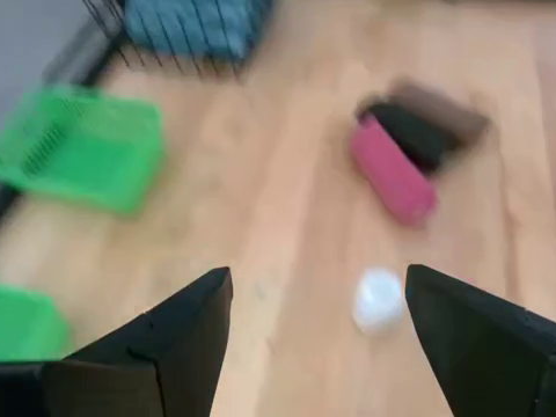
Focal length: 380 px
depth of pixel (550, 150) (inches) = 15
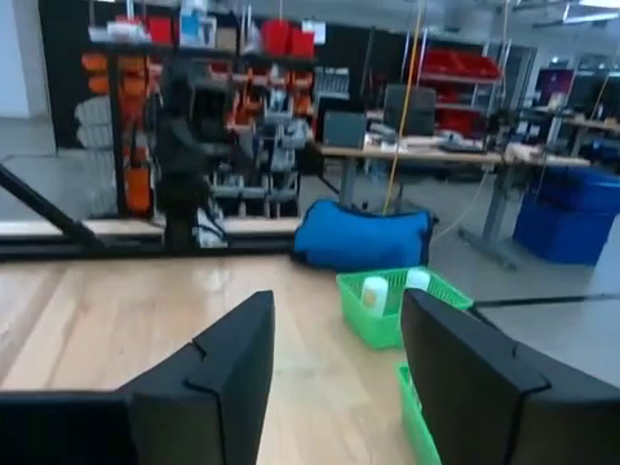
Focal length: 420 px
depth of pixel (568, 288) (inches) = 104
